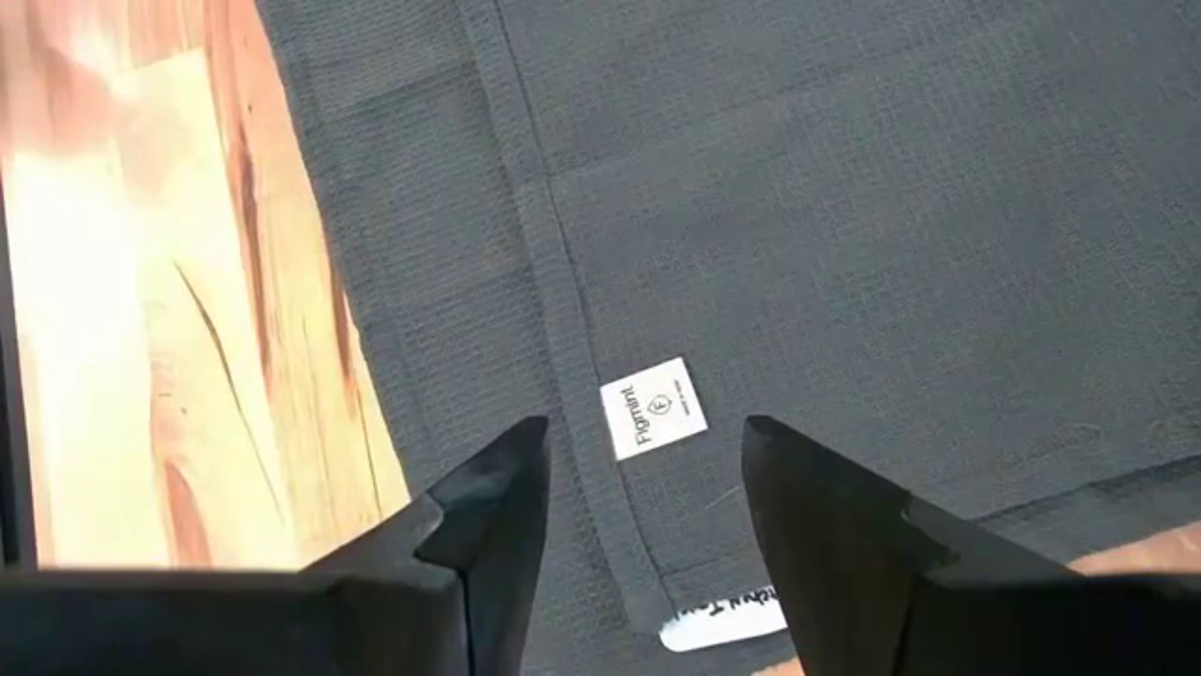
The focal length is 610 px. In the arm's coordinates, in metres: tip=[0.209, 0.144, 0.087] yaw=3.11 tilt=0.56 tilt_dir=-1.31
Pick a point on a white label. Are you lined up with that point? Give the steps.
White label: pixel (655, 408)
Going straight down, the gripper lands at: (680, 441)
Gap right in the picture ~ -0.008 m
Gap up in the picture ~ 0.012 m
Picture right, in the arm's axes = (cos(yaw), sin(yaw)) = (cos(3.11), sin(3.11)) = (-1.000, 0.032)
Picture up, in the arm's axes = (-sin(yaw), cos(yaw)) = (-0.032, -1.000)
Move = gap right * picture right + gap up * picture up = -0.008 * (-1.000, 0.032) + 0.012 * (-0.032, -1.000) = (0.008, -0.012) m
Target = tip + move = (0.209, 0.144) + (0.008, -0.012) = (0.217, 0.132) m
Distance to move = sqrt(0.008**2 + (-0.012)**2) = 0.014 m
Lined up (within 0.02 m)? 0.014 < 0.02, so yes
